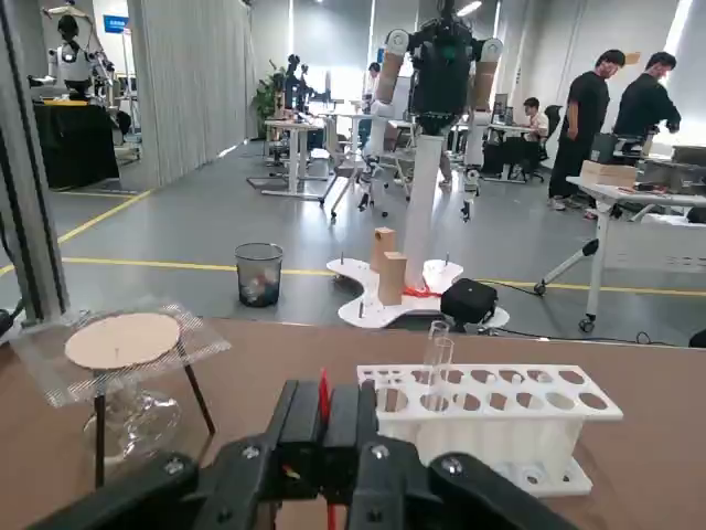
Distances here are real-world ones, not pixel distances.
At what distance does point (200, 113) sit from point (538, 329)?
5053mm

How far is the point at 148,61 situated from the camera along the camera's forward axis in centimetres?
400.6

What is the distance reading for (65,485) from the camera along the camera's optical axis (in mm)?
360

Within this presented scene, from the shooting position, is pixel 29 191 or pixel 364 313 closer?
pixel 29 191

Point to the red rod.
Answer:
[324, 398]

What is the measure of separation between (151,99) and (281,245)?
2288 millimetres

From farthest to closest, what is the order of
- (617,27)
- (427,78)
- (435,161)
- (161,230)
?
(617,27)
(161,230)
(435,161)
(427,78)

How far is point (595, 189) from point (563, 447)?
212.9 centimetres

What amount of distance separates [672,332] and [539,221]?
89.07 inches

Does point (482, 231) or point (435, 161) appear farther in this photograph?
point (482, 231)

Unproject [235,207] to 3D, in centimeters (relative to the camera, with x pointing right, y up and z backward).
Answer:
(-114.0, 58.9, -401.9)

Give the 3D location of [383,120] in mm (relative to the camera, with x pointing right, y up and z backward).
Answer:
(125, 692, -1986)

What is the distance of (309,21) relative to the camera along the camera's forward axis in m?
6.518

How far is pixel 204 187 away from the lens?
4678 millimetres

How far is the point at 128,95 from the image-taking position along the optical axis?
5966 mm

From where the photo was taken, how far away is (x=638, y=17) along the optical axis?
5636 millimetres

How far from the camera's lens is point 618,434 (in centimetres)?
47.2

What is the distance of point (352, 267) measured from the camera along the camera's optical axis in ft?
8.313
